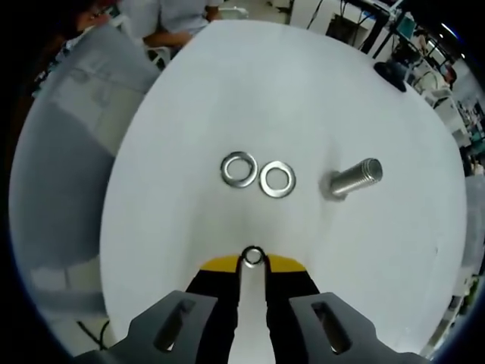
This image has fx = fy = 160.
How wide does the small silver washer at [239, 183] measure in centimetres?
approx. 3.4 centimetres
